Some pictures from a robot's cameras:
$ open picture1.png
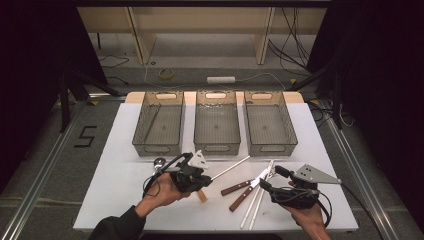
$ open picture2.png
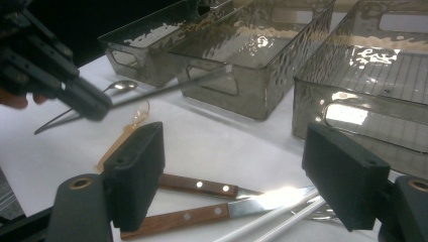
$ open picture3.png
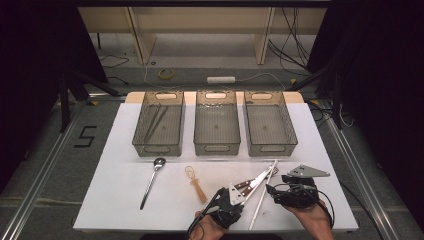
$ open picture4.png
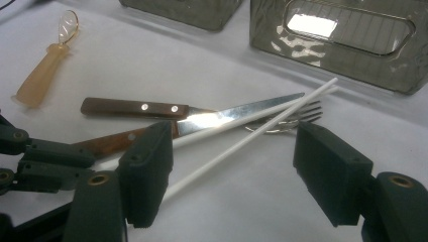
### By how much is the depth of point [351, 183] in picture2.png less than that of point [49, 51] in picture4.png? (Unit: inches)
6.6 in.

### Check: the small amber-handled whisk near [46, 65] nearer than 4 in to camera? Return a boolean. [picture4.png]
False

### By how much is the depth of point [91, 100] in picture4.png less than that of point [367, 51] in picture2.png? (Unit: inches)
6.8 in.

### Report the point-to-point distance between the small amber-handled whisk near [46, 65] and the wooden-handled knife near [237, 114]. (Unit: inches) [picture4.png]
8.2 in.

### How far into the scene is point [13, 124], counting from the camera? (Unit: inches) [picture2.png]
14.8 in.

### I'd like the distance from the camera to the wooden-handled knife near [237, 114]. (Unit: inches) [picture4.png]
7.1 in.

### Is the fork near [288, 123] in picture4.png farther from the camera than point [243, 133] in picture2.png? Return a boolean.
False

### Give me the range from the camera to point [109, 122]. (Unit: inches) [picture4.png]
7.7 in.

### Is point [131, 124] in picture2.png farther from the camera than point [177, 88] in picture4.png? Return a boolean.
True

